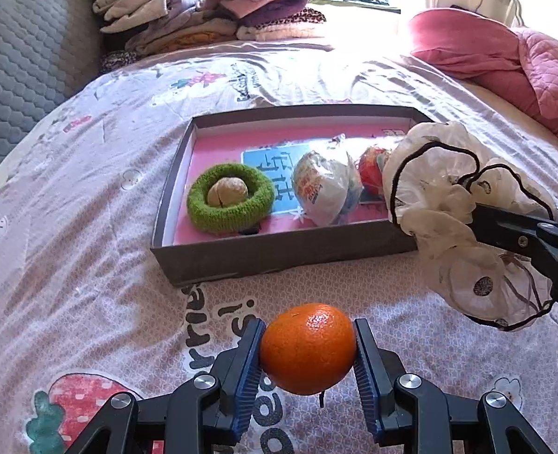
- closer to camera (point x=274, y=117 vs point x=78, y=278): point x=78, y=278
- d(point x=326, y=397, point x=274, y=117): 0.318 metres
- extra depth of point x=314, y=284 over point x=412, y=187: 0.073 metres
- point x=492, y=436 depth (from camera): 0.040 metres
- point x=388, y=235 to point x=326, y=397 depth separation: 0.060 metres
